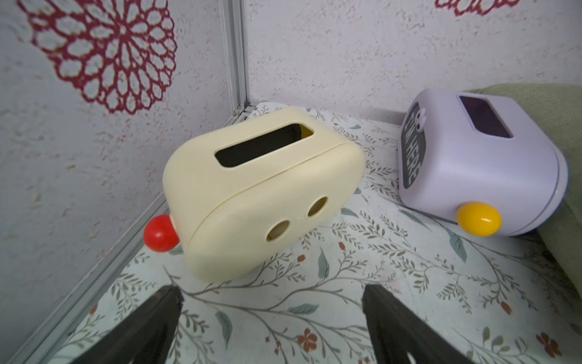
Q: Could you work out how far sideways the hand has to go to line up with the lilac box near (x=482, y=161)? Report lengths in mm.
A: right: 185 millimeters
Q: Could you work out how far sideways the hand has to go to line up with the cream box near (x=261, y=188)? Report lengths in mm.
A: left: 11 millimeters
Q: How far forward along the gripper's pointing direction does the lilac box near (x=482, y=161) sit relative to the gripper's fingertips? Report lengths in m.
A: 0.108 meters
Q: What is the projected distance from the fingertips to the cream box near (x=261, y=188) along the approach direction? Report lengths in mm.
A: 61 millimeters
